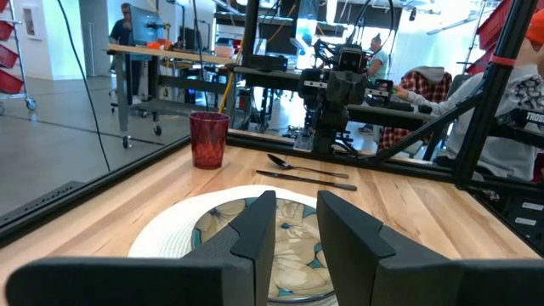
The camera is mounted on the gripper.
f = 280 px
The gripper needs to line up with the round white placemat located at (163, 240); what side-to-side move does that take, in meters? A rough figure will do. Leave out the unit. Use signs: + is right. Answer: -0.16
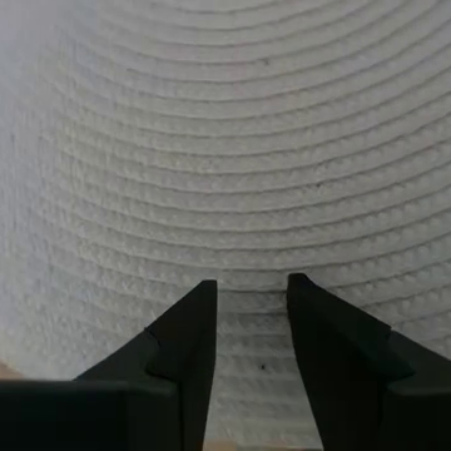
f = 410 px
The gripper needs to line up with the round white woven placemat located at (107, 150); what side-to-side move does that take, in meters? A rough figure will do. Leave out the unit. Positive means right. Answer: -0.04
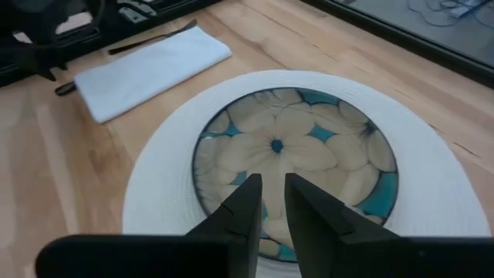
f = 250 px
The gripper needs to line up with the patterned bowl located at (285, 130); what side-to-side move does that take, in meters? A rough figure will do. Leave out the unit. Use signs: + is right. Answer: 0.04
